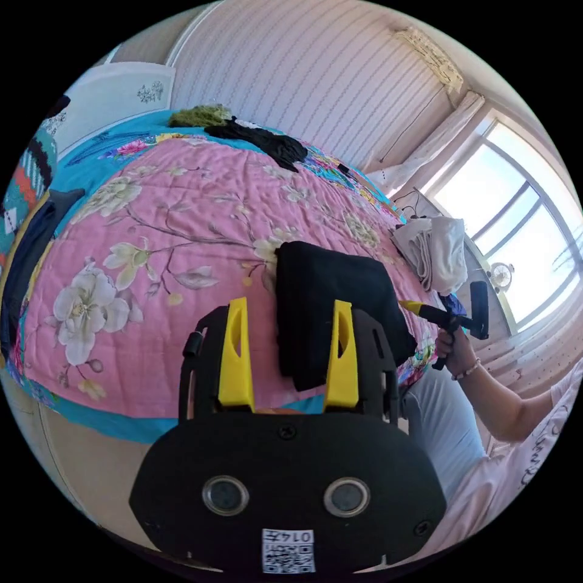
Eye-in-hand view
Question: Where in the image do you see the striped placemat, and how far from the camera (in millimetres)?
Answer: Striped placemat not visible

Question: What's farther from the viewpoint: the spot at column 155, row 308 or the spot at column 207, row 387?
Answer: spot at column 155, row 308

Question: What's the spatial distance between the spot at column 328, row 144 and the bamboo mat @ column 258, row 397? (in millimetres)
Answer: Not in view

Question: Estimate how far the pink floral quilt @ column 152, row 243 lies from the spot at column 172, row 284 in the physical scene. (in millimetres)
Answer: 77

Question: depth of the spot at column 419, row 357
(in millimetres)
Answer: 401

